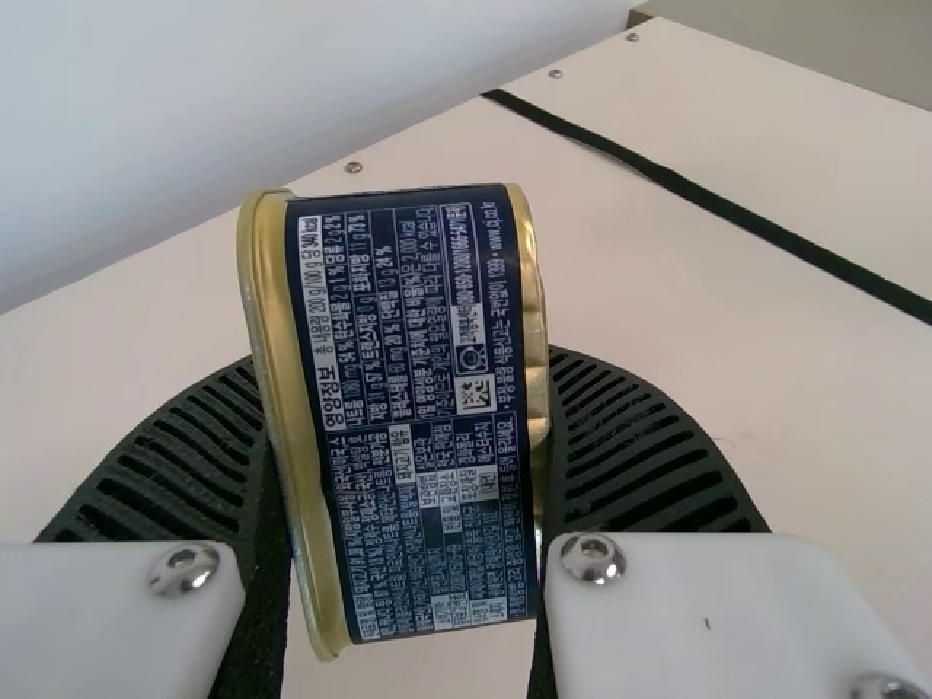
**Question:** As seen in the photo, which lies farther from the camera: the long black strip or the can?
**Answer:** the long black strip

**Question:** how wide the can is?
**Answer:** approximately 4.8 cm

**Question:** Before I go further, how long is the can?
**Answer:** approximately 8.0 cm

